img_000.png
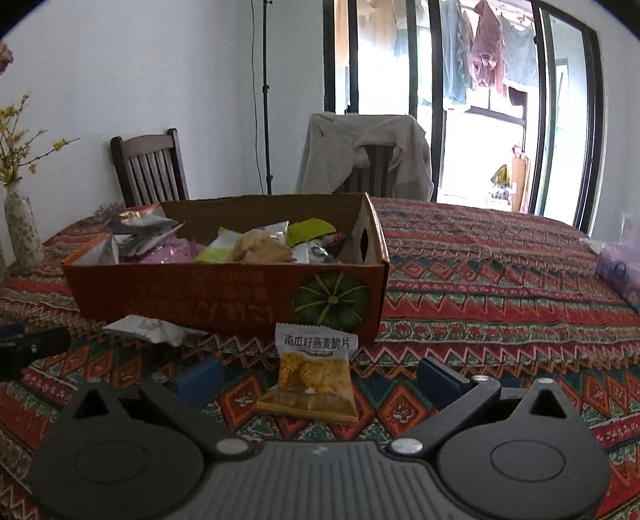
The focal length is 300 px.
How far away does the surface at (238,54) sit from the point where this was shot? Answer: 1.411 m
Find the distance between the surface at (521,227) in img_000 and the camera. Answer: 0.516 m
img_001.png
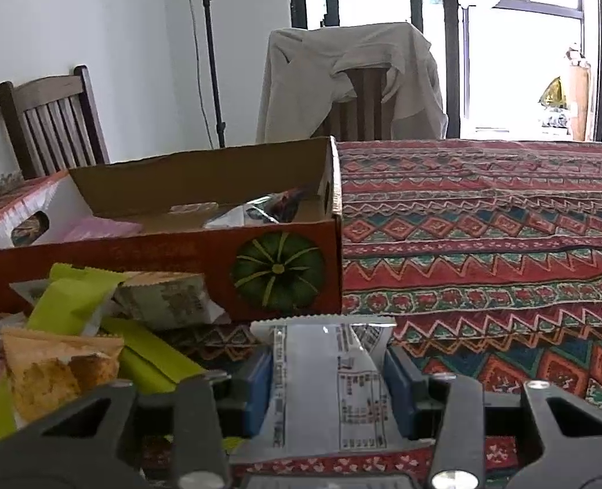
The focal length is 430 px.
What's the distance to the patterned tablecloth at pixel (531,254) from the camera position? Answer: 0.319 m
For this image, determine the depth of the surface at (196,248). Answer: 0.252 m
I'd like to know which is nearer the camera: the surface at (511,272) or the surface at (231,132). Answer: the surface at (511,272)
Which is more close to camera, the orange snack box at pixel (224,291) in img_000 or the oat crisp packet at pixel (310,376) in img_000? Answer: the oat crisp packet
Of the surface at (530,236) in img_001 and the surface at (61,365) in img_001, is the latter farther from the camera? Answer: no
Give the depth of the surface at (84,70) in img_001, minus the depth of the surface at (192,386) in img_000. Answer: 1.018 m
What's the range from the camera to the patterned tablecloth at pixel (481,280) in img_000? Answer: 0.321 m
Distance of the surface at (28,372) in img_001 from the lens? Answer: 0.153 m
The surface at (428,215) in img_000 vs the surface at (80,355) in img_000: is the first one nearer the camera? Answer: no
